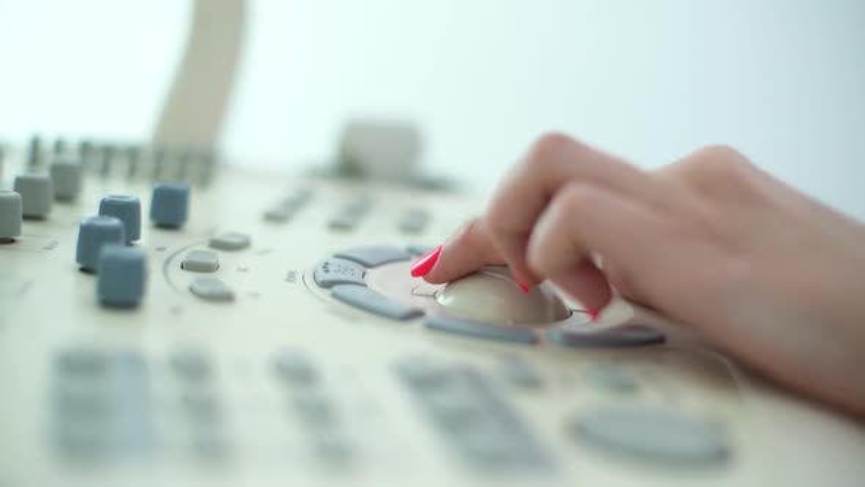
Measured along its longest side, the gray button located at (654, 436) is about 48 mm.
From the image, the width of the blue-gray knob located at (120, 276) is estimated at 18 mm.
The button cluster located at (472, 417) and the gray button located at (654, 436) are 57 mm apart.
Of the gray button located at (654, 436) and the blue-gray knob located at (120, 276), the one farther from the camera is the blue-gray knob.
